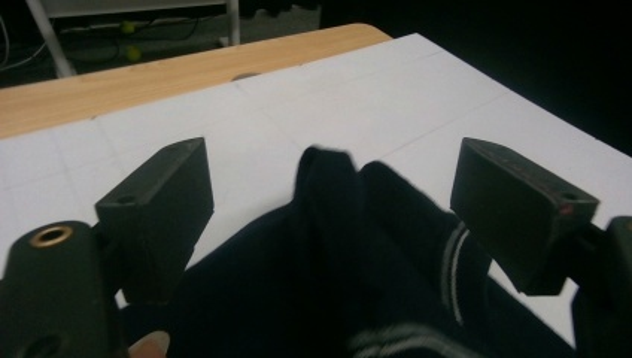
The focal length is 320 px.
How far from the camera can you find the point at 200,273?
16.7 cm

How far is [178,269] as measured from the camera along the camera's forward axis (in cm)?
8.2

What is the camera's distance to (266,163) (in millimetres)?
243

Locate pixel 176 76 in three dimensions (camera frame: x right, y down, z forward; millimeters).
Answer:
(-145, -107, 335)

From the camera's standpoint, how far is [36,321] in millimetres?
46

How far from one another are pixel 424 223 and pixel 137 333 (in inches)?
6.05

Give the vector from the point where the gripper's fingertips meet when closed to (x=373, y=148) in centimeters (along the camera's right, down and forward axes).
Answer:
(4.3, -2.2, 16.6)

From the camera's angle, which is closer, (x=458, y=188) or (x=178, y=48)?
(x=458, y=188)

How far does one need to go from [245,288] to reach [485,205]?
0.119 metres

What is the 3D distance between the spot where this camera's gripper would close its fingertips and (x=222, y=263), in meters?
0.096

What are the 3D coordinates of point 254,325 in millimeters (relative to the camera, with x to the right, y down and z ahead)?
(-29, 68, 150)

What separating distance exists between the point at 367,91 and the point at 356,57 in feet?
0.235

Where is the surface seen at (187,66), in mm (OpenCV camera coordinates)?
(-142, -124, 353)

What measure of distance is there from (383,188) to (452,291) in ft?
0.235

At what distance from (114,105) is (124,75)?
0.051 m

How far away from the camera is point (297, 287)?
0.162 meters

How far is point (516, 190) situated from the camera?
3.16 inches

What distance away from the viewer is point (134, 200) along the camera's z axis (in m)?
0.068

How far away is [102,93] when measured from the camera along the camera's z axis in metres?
0.301

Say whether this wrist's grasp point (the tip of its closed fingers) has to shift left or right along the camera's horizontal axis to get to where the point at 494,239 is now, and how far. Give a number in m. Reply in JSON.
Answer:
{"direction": "right", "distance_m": 0.044}

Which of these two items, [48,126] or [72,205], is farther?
[48,126]

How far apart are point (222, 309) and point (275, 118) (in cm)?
17.2

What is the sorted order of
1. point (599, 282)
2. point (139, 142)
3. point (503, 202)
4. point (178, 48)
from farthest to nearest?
point (178, 48), point (139, 142), point (503, 202), point (599, 282)

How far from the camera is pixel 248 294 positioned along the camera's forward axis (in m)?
0.161

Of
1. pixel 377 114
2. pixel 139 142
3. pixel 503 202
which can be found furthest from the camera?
pixel 377 114

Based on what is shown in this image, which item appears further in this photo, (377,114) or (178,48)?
(178,48)

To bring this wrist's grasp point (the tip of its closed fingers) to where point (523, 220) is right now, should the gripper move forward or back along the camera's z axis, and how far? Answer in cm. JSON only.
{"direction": "back", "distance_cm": 3.0}
